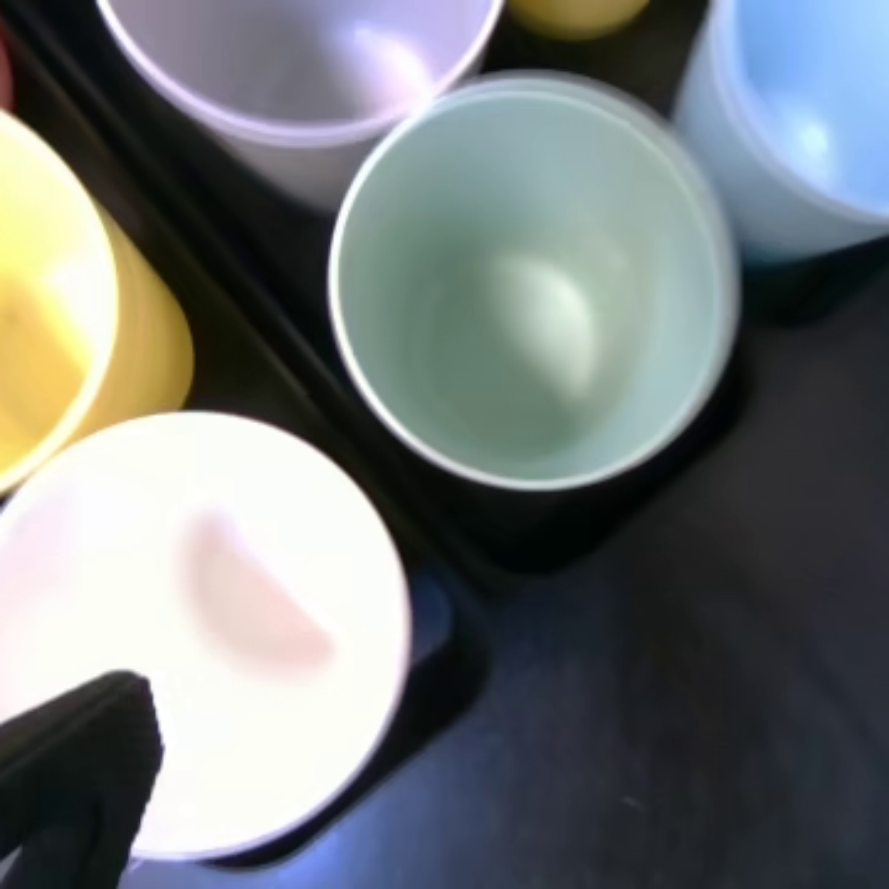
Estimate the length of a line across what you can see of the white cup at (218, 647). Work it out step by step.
Physical size ≈ 7.7 cm
Endpoints: (16, 492), (365, 760)
Apparent size = √((365 − 16)² + (760 − 492)²) = 440 px
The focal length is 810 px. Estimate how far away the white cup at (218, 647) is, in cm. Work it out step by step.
Depth = focal length × physical size / apparent size = 810 × 7.7 / 440 = 14.2 cm
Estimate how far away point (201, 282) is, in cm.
23.2
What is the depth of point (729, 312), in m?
0.16
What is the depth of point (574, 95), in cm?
15.5
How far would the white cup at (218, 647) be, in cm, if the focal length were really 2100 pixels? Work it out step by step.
Depth = focal length × physical size / apparent size = 2100 × 7.7 / 440 = 36.8 cm
